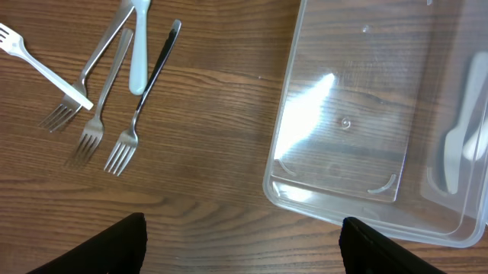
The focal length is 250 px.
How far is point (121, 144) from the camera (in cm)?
30.1
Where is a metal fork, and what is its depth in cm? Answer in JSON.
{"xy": [92, 134], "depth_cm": 30.1}
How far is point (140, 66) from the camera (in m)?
0.301
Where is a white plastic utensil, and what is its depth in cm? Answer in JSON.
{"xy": [12, 46], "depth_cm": 30.1}
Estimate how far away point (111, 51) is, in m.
0.305
